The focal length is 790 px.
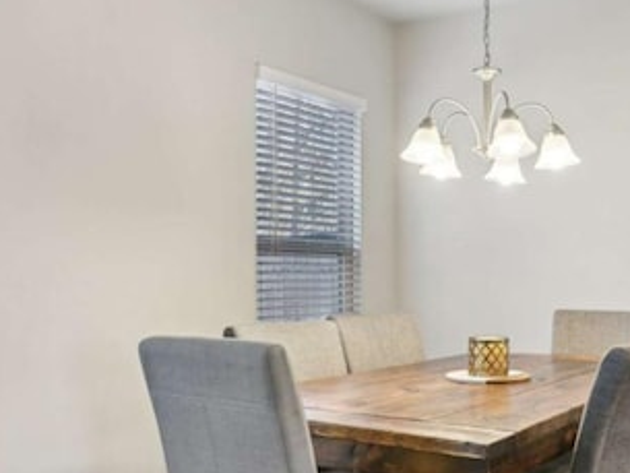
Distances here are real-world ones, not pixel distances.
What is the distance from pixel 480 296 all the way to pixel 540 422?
2733 mm

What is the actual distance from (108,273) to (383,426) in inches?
71.9

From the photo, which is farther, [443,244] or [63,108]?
[443,244]

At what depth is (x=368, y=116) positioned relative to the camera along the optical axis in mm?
4726

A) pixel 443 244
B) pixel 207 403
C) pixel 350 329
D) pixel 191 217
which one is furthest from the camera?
pixel 443 244

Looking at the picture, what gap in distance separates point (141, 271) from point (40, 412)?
0.68 meters

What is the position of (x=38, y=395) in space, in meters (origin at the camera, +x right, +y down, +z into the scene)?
(-1.00, 0.59, 3.06)

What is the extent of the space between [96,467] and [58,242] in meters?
0.90

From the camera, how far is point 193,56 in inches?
144

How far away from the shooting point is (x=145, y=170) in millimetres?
3472

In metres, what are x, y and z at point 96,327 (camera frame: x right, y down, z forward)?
(-0.84, 0.36, 3.25)

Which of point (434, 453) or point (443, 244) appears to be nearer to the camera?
point (434, 453)

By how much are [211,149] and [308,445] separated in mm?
2390

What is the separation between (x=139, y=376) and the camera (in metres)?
3.43

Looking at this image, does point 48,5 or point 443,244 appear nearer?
point 48,5

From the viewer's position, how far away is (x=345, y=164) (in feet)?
15.1

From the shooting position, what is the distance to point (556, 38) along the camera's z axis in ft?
14.0

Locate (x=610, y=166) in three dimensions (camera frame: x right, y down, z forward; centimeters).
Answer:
(155, -37, 402)

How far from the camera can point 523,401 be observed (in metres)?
2.08

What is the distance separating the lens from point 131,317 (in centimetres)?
338

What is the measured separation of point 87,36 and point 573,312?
2.27m

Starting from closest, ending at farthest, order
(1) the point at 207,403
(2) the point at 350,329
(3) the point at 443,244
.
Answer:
(1) the point at 207,403 → (2) the point at 350,329 → (3) the point at 443,244

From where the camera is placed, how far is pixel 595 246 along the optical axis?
4049 mm
